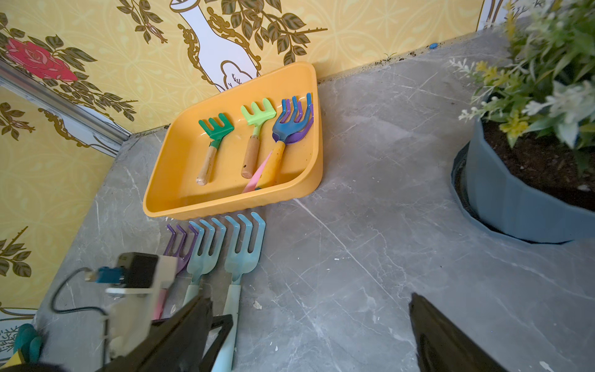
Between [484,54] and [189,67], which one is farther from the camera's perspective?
[189,67]

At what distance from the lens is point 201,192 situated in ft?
1.465

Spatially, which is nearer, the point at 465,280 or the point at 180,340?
the point at 180,340

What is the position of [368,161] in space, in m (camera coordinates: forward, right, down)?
(0.331, 0.105, -0.038)

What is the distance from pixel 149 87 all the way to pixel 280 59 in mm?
366

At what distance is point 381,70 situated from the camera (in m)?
0.399

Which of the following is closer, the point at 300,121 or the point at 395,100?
the point at 395,100

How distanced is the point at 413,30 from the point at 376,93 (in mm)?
125

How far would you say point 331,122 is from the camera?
39.5 cm

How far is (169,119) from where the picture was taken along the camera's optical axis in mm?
648

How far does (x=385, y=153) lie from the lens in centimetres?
32.5

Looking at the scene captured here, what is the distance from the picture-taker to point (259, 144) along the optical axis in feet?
1.436

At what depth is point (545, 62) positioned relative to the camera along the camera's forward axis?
0.134 m

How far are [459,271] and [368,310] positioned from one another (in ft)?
0.358

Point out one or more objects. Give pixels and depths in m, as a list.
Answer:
- orange storage box (180, 209): 0.343 m

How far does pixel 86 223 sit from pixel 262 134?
565 millimetres

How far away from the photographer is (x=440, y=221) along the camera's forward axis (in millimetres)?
259

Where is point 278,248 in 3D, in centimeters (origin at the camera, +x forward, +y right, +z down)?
(32.5, -3.6, 8.9)
